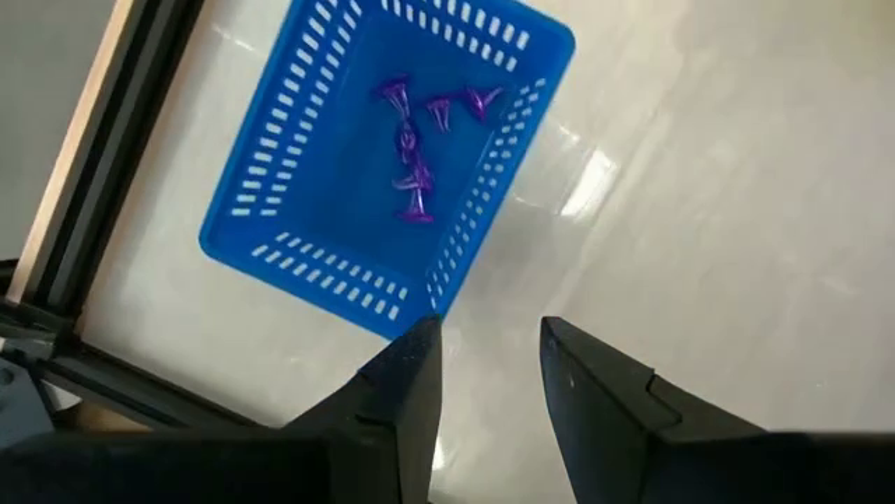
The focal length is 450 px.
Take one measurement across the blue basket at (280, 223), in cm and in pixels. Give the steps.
Actual span ≈ 11.1 cm
Opposite edges: (260, 81), (504, 194)
Span in the image = √((504 - 260)² + (194 - 81)²) = 269 px
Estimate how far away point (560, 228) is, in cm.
25.3
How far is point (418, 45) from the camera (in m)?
0.232
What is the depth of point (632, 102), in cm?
24.2
